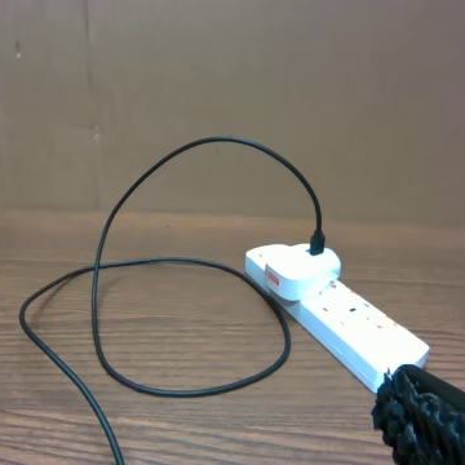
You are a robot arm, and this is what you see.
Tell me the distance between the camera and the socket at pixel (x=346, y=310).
Around 0.380 meters.
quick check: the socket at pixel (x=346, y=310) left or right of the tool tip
The answer is right.
